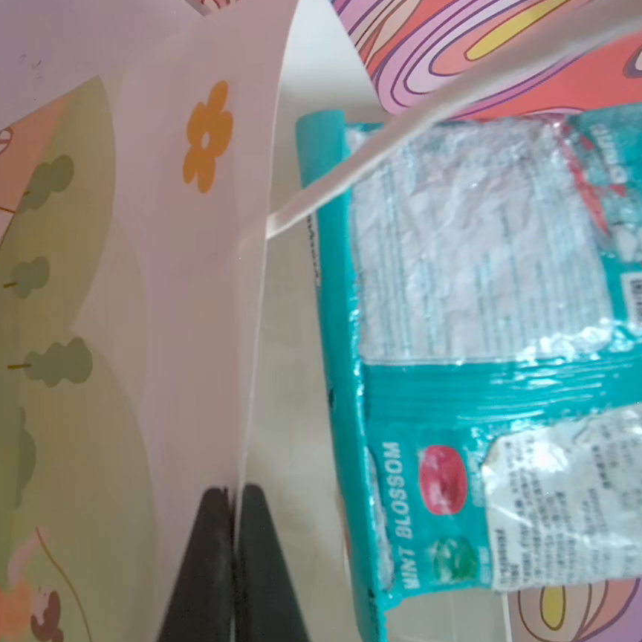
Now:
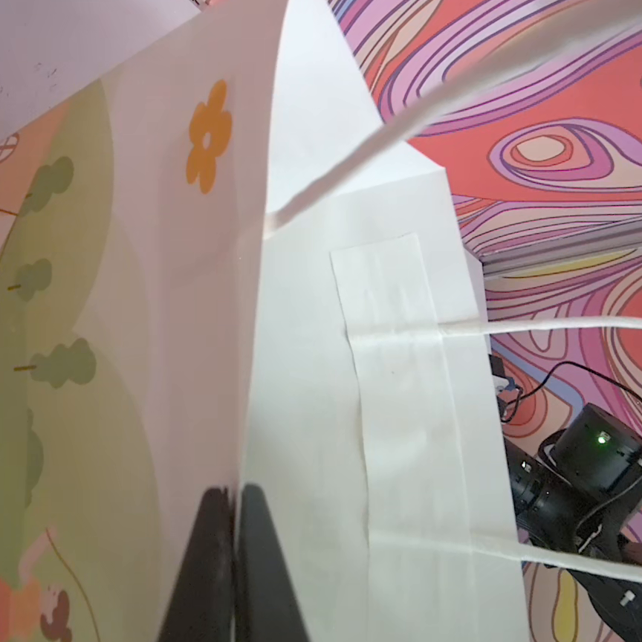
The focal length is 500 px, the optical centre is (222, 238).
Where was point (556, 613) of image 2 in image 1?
[545, 596]
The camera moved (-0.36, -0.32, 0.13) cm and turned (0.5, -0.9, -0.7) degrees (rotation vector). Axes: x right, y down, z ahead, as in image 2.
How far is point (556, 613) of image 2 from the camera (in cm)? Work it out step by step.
In image 1: (545, 596)
Lens distortion: small, but non-square pixels can throw off triangulation
Depth ~ 73.0 cm
